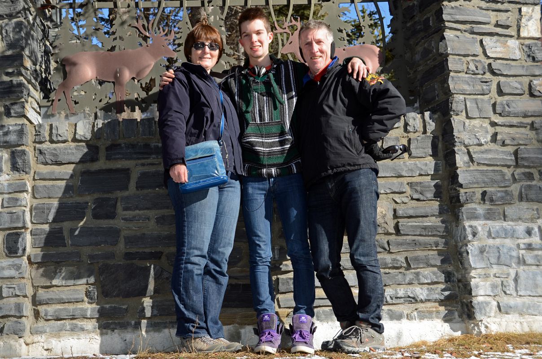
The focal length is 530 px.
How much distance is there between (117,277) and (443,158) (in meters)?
2.44

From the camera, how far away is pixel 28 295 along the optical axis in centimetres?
347

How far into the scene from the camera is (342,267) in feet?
12.0

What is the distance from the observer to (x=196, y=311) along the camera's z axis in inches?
115

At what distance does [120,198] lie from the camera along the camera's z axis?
11.9 ft

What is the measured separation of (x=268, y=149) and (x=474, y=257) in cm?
165

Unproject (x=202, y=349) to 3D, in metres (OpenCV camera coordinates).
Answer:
(-0.37, 0.93, 2.89)

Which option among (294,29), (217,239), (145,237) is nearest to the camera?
(217,239)

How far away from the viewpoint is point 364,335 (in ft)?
9.75

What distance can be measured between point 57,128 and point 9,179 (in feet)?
1.53

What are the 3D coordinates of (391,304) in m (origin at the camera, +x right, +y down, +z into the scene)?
(0.83, 0.86, 3.63)

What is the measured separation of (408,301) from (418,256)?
1.06ft

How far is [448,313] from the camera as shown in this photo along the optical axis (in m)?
3.63

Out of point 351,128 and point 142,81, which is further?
point 142,81

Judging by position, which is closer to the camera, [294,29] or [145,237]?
[145,237]

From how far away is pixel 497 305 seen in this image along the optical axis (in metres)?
3.59

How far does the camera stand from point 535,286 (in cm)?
365

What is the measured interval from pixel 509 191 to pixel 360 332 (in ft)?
5.33

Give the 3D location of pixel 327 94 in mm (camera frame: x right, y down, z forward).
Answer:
(337, -509, 3160)

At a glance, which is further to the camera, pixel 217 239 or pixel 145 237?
pixel 145 237

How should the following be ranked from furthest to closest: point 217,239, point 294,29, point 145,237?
point 294,29 → point 145,237 → point 217,239

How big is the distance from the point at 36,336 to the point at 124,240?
2.72ft

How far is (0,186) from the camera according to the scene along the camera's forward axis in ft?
11.6
